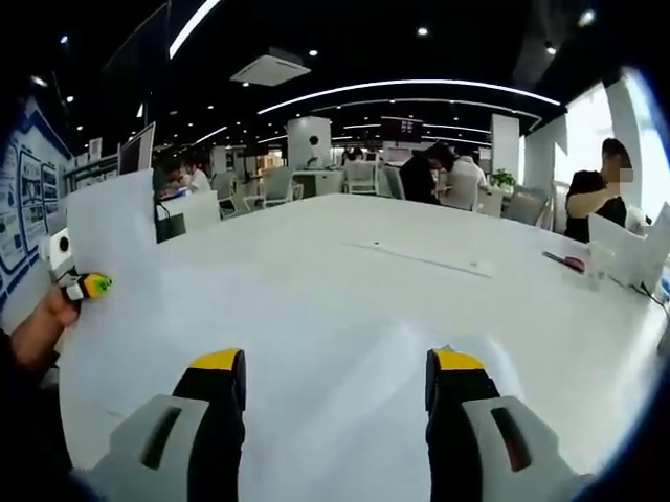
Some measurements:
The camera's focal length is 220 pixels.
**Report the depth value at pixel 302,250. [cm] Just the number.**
42.2

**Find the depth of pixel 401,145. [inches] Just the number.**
107.6

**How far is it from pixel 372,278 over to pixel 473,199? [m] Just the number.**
2.182

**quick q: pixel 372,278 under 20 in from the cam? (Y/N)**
Y

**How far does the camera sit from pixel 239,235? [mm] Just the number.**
517

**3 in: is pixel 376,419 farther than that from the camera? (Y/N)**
Y

